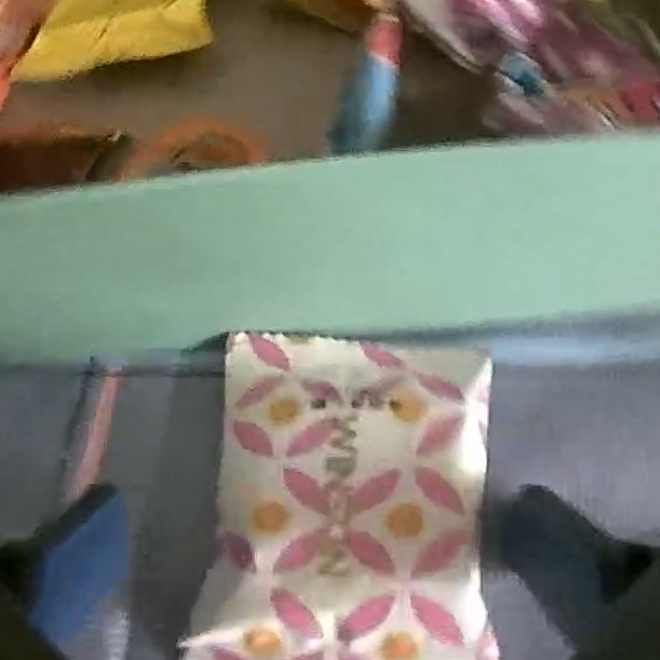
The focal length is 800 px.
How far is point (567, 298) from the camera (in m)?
0.19
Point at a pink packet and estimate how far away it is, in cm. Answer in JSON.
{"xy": [340, 586], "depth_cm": 14.9}
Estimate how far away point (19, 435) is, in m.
0.19
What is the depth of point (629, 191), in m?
0.16
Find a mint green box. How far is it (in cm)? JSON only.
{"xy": [527, 230], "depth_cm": 16.7}
